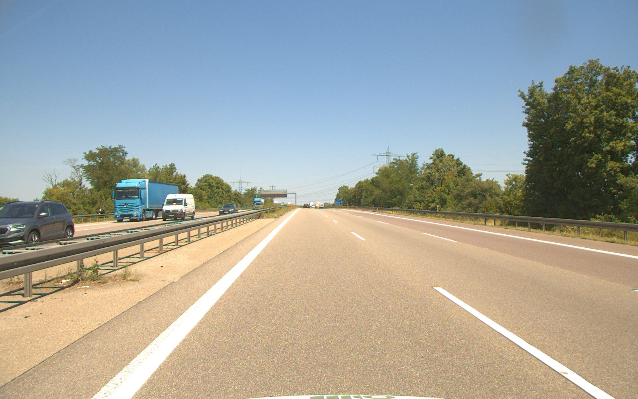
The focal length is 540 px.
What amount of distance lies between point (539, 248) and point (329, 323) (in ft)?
45.9

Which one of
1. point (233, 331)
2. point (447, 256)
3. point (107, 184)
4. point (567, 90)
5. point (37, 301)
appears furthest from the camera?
point (107, 184)

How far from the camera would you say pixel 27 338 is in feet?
19.6

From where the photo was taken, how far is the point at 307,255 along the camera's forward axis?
15.2 m

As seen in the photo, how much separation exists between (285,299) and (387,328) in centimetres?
232

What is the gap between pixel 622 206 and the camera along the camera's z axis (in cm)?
2993

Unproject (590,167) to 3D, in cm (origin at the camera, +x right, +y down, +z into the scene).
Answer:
(1584, -162, 3191)

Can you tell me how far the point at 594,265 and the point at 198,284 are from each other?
9.99 metres

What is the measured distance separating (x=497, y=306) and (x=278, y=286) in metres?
3.81

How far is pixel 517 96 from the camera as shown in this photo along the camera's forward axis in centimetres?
3781

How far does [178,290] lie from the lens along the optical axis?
9.18 m

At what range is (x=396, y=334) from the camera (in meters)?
6.21

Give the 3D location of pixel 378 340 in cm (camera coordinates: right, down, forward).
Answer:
(60, 153, 596)

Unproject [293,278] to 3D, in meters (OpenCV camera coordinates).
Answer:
(-0.60, 1.55, 10.63)

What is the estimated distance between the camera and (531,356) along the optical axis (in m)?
5.38

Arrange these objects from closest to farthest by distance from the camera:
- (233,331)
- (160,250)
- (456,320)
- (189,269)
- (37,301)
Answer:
(233,331), (456,320), (37,301), (189,269), (160,250)

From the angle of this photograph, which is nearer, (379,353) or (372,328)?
(379,353)

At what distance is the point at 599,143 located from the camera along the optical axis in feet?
105

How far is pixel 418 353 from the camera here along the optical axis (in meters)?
5.52

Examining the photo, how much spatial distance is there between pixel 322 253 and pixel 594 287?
767 cm

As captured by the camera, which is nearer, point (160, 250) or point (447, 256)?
point (447, 256)

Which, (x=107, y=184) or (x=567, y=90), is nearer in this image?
(x=567, y=90)

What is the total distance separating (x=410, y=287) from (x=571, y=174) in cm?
2877
